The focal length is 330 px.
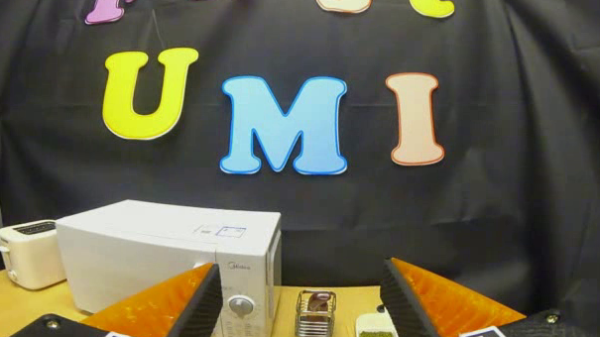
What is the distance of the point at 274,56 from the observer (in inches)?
33.53

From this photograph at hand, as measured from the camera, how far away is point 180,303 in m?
0.113

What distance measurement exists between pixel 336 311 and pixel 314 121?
1.838 feet

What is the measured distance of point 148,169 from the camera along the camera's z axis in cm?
85.1

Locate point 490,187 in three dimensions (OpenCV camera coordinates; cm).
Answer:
(55.5, 7.9, 81.4)

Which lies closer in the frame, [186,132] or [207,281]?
[207,281]

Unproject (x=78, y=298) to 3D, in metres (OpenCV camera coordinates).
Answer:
(-0.444, 0.318, 0.485)

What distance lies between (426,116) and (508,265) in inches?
22.73

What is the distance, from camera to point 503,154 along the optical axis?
795 mm

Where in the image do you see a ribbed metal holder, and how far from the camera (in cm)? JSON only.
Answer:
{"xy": [315, 315], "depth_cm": 56.5}

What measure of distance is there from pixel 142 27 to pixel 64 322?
1.054 metres

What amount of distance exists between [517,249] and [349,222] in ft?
1.743

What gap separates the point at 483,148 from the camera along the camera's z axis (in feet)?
2.708

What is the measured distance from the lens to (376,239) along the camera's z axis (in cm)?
85.4

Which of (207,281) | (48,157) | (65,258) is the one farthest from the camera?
(48,157)

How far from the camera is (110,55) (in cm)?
84.0

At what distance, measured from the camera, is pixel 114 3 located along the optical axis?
841mm

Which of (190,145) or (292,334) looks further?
(190,145)
